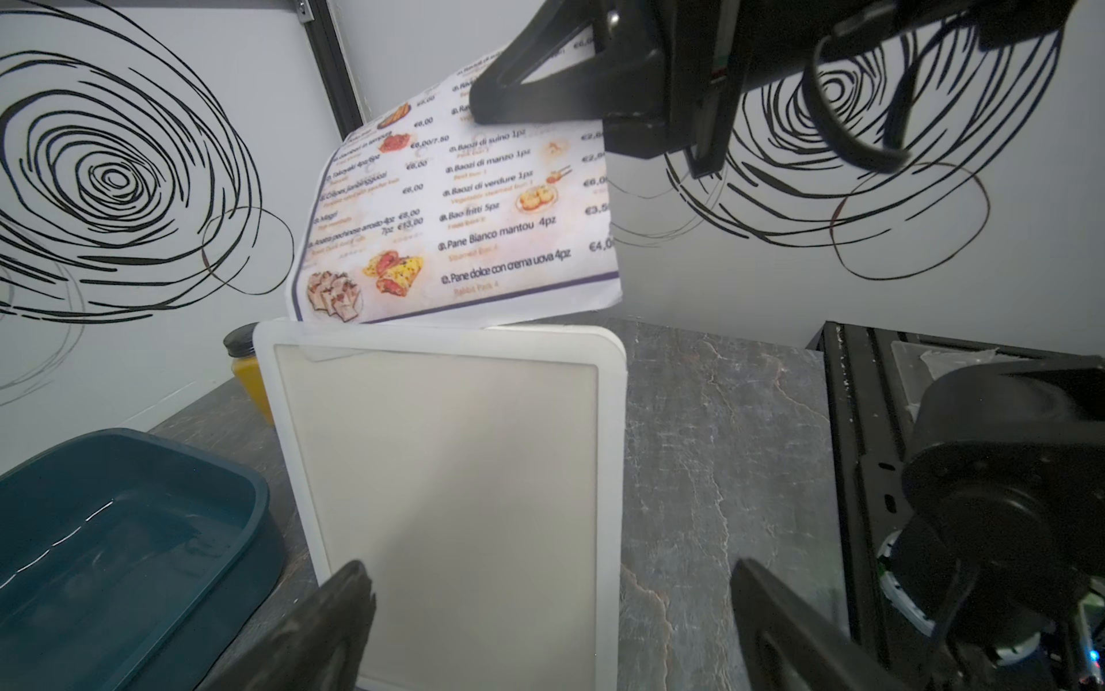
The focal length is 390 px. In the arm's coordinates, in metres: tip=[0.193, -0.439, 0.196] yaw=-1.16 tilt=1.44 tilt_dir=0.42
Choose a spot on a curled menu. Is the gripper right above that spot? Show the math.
Curled menu: at (454, 209)
Going straight down, the gripper lands: below the image
Offset right in the image ≈ -0.036 m
Offset up in the image ≈ 0.114 m
Image right, in the arm's axes = (cos(yaw), sin(yaw)) = (cos(-1.16), sin(-1.16)) = (0.399, -0.917)
Image up, in the arm's axes = (-sin(yaw), cos(yaw)) = (0.917, 0.399)
Move = offset right × image right + offset up × image up = -0.036 × (0.399, -0.917) + 0.114 × (0.917, 0.399) = (0.090, 0.078) m
Target = tip + move = (0.193, -0.439) + (0.090, 0.078) = (0.283, -0.361) m
Length of the move = √(0.090² + 0.078²) = 0.119 m
Lined up (within 0.02 m)? 0.119 ≥ 0.02, so no
